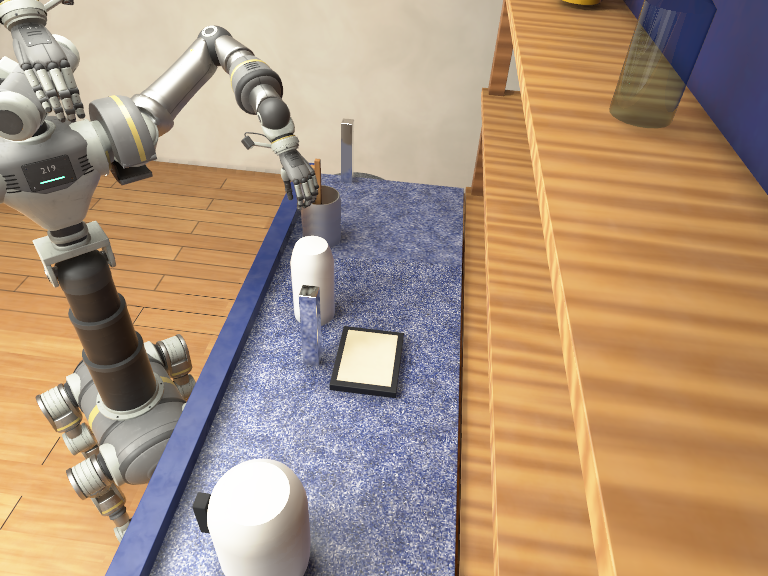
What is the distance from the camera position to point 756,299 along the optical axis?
1.814 feet

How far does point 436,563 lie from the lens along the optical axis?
3.488 feet

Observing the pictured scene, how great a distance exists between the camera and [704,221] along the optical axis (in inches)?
25.75

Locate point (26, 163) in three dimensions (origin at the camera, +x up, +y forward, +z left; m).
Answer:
(0.252, 1.146, 0.722)

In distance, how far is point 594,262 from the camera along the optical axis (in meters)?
0.58

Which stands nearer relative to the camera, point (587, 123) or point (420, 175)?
point (587, 123)

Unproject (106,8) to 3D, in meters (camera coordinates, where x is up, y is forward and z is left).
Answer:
(1.650, 3.349, 1.638)

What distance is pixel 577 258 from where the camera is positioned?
1.932 ft

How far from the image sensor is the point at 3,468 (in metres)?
2.19

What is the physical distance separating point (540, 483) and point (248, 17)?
3.25 m

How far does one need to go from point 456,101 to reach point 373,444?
270.6cm

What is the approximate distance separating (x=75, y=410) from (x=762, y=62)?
1.99 m

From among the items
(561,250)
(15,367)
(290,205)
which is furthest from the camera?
(15,367)

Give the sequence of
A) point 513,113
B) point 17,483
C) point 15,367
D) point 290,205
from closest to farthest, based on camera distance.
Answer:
point 513,113
point 290,205
point 17,483
point 15,367

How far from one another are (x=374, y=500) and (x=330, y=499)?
0.09 meters

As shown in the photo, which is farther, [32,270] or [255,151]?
[255,151]

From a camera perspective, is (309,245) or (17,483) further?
(17,483)

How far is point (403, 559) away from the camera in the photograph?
1.07 meters

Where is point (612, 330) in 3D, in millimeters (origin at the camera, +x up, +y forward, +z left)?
(-38, 510, -206)

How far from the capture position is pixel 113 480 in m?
1.79

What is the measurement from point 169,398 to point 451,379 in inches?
36.87

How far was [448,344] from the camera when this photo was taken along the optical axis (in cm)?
149.0

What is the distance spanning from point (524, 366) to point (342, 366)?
1.778 ft
